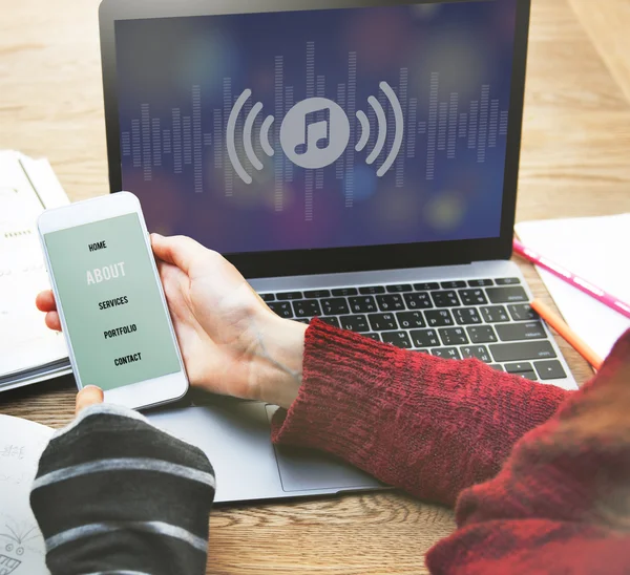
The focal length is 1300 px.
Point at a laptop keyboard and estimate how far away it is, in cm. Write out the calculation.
Pixel: (439, 320)
Endpoints: (260, 295), (548, 339)
Apparent size = √((548 - 260)² + (339 - 295)²) = 291 px
Real size ≈ 18.6 cm
Distance from the camera = focal length · real size / apparent size = 1300 · 18.6 / 291 = 83.1 cm
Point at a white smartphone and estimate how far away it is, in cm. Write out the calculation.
Pixel: (111, 301)
Endpoints: (80, 203), (147, 406)
Apparent size = √((147 - 80)² + (406 - 203)²) = 214 px
Real size ≈ 12.9 cm
Distance from the camera = focal length · real size / apparent size = 1300 · 12.9 / 214 = 78.4 cm
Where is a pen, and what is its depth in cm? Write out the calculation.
Pixel: (567, 334)
Endpoints: (532, 301), (601, 366)
Apparent size = √((601 - 532)² + (366 - 301)²) = 95 px
Real size ≈ 6.0 cm
Distance from the camera = focal length · real size / apparent size = 1300 · 6.0 / 95 = 82.1 cm
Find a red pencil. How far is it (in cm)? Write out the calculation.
Pixel: (573, 279)
Endpoints: (515, 245), (629, 313)
Apparent size = √((629 - 515)² + (313 - 245)²) = 133 px
Real size ≈ 8.9 cm
Distance from the camera = focal length · real size / apparent size = 1300 · 8.9 / 133 = 87.0 cm
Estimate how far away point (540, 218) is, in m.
0.930
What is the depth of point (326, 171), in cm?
84.6
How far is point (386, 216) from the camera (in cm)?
86.0
